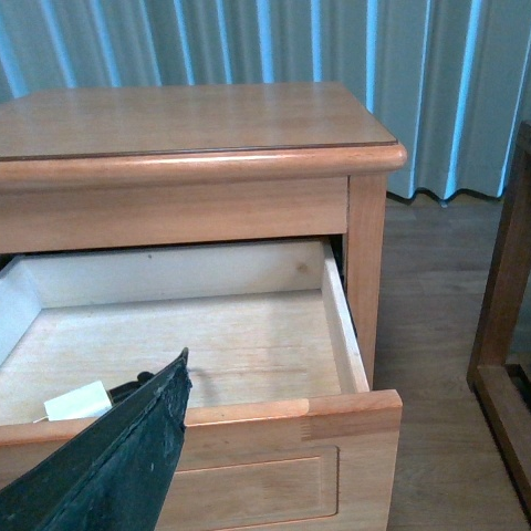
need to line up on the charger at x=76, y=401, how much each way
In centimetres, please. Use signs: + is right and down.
-21.7, +20.9

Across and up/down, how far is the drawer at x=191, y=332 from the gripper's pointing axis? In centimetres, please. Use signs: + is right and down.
-15.2, +22.5

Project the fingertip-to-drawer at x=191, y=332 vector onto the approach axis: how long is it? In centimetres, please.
30.1

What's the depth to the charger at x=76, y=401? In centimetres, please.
36.7

